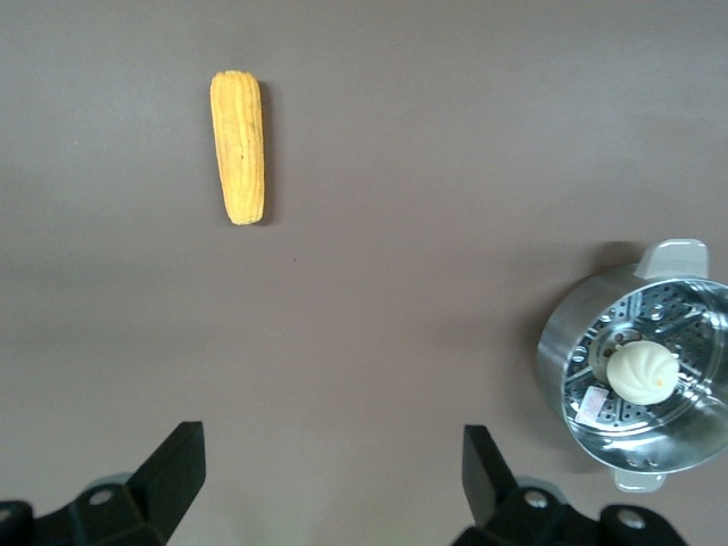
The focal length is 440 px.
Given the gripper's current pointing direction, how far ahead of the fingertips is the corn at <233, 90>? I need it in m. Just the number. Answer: 0.303
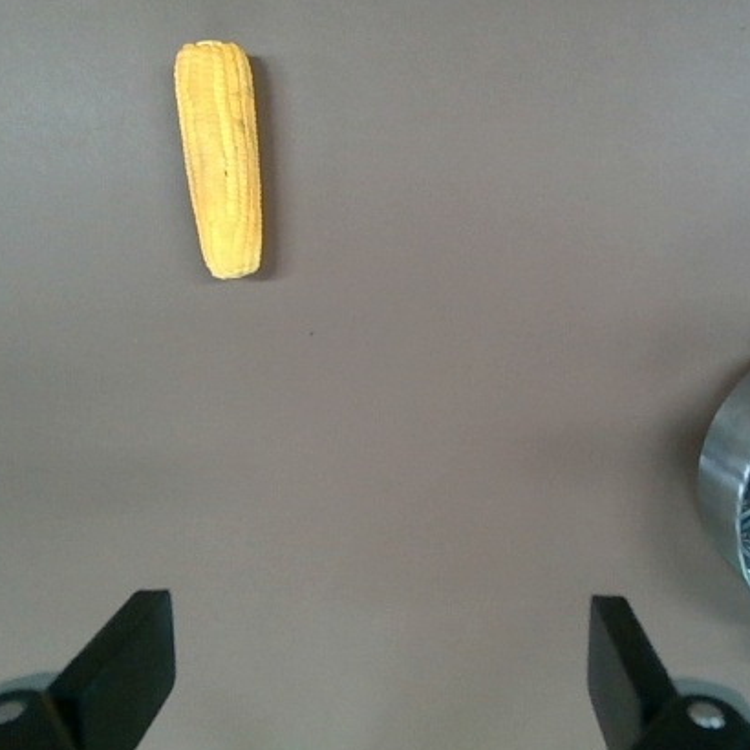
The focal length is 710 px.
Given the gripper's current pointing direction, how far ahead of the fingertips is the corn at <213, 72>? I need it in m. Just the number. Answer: 0.320
